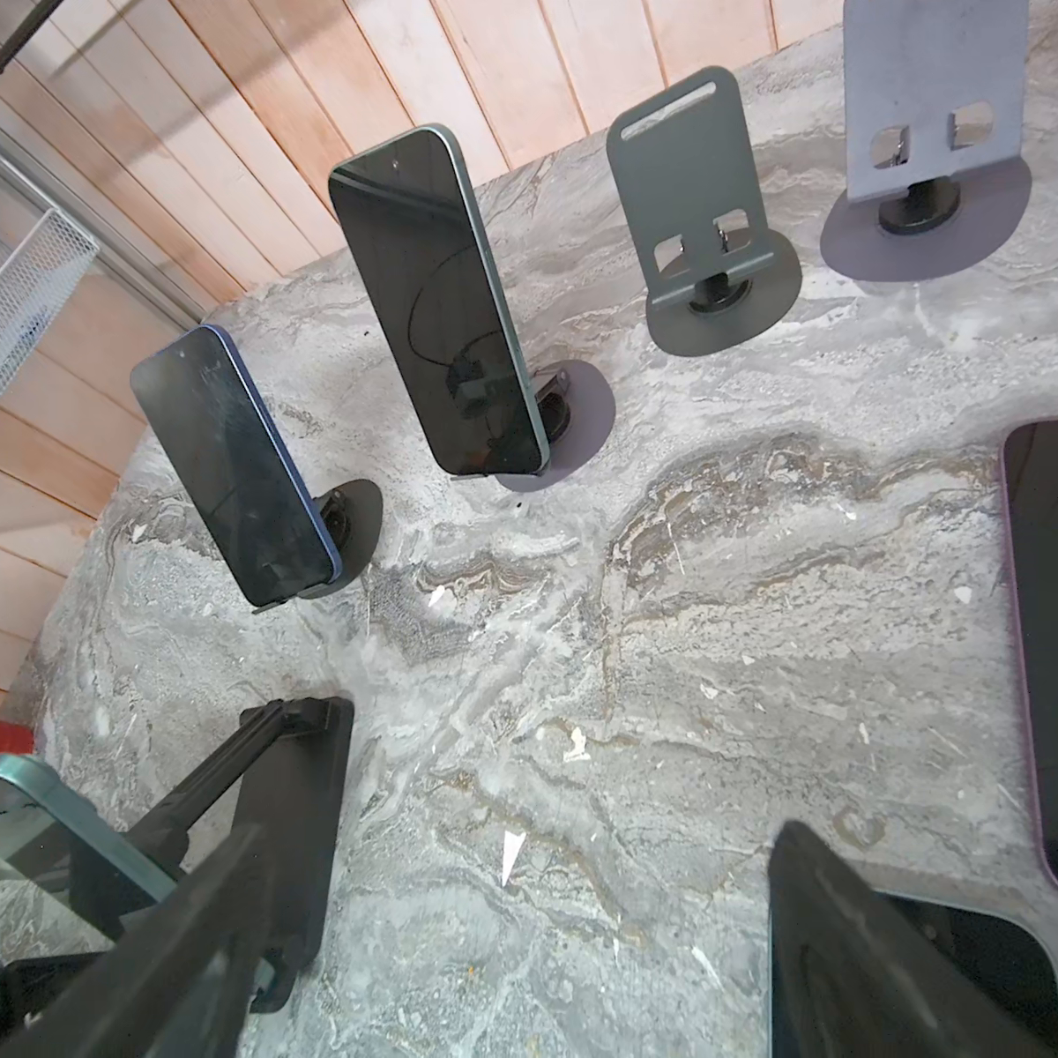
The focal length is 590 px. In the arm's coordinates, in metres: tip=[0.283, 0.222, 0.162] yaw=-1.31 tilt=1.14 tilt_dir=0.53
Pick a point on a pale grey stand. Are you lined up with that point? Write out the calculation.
Pale grey stand: pixel (920, 111)
Spot straight below the gripper: (747, 912)
Gap right in the image ≈ 0.137 m
Gap up in the image ≈ 0.252 m
Image right, in the arm's axes = (cos(yaw), sin(yaw)) = (cos(-1.31), sin(-1.31)) = (0.258, -0.966)
Image up, in the arm's axes = (-sin(yaw), cos(yaw)) = (0.966, 0.258)
Move = gap right × image right + gap up × image up = 0.137 × (0.258, -0.966) + 0.252 × (0.966, 0.258) = (0.279, -0.067) m
New position = tip + move = (0.283, 0.222) + (0.279, -0.067) = (0.562, 0.155) m
Distance to move = √(0.279² + (-0.067)²) = 0.287 m
Lined up (within 0.02 m)? 0.287 ≥ 0.02, so no
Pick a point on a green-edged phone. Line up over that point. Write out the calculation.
Green-edged phone: pixel (435, 302)
Spot straight below the gripper: (747, 912)
Gap right in the image ≈ -0.068 m
Gap up in the image ≈ 0.218 m
Image right, in the arm's axes = (cos(yaw), sin(yaw)) = (cos(-1.31), sin(-1.31)) = (0.258, -0.966)
Image up, in the arm's axes = (-sin(yaw), cos(yaw)) = (0.966, 0.258)
Move = gap right × image right + gap up × image up = -0.068 × (0.258, -0.966) + 0.218 × (0.966, 0.258) = (0.193, 0.122) m
New position = tip + move = (0.283, 0.222) + (0.193, 0.122) = (0.476, 0.344) m
Distance to move = √(0.193² + 0.122²) = 0.228 m
Lined up to begin with (within 0.02 m)? 0.228 ≥ 0.02, so no
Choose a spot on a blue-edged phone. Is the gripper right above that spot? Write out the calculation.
Blue-edged phone: pixel (234, 466)
Spot straight below the gripper: (747, 912)
Gap right in the image ≈ -0.220 m
Gap up in the image ≈ 0.202 m
Image right, in the arm's axes = (cos(yaw), sin(yaw)) = (cos(-1.31), sin(-1.31)) = (0.258, -0.966)
Image up, in the arm's axes = (-sin(yaw), cos(yaw)) = (0.966, 0.258)
Move = gap right × image right + gap up × image up = -0.220 × (0.258, -0.966) + 0.202 × (0.966, 0.258) = (0.138, 0.265) m
New position = tip + move = (0.283, 0.222) + (0.138, 0.265) = (0.421, 0.487) m
Distance to move = √(0.138² + 0.265²) = 0.299 m
Lined up (within 0.02 m)? 0.299 ≥ 0.02, so no
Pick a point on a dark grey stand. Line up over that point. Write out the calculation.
Dark grey stand: pixel (702, 212)
Spot straight below the gripper: (747, 912)
Gap right in the image ≈ 0.048 m (measured parallel to the ground, though from here the point appears left of the landing spot)
Gap up in the image ≈ 0.255 m
Image right, in the arm's axes = (cos(yaw), sin(yaw)) = (cos(-1.31), sin(-1.31)) = (0.258, -0.966)
Image up, in the arm's axes = (-sin(yaw), cos(yaw)) = (0.966, 0.258)
Move = gap right × image right + gap up × image up = 0.048 × (0.258, -0.966) + 0.255 × (0.966, 0.258) = (0.259, 0.019) m
New position = tip + move = (0.283, 0.222) + (0.259, 0.019) = (0.542, 0.241) m
Distance to move = √(0.259² + 0.019²) = 0.260 m
Lined up to begin with (within 0.02 m)? 0.260 ≥ 0.02, so no
